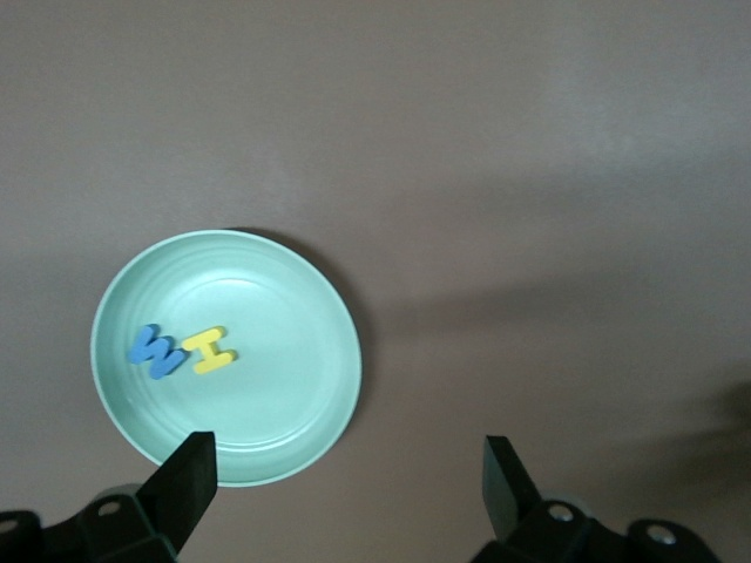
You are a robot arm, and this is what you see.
**Question:** If the gripper had to move its fingertip point to the blue zigzag letter, what x, y, z displacement in metres along the camera axes (x right, y forward, z up) would that be?
**Answer:** (-0.168, 0.183, 0.014)

